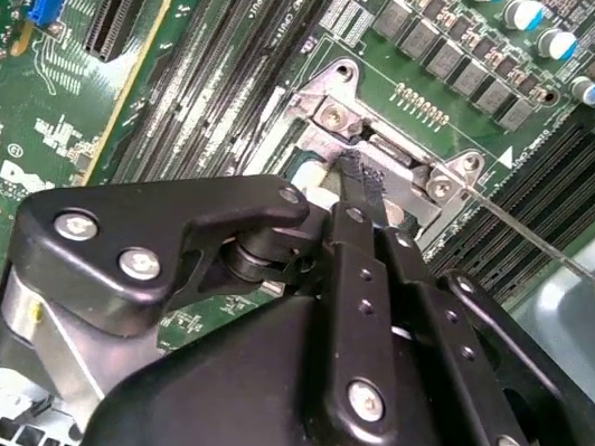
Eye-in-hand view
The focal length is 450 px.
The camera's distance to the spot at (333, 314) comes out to 3.0 in.
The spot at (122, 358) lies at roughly 2.7 in from the camera.
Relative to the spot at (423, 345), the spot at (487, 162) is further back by 2.7 in.
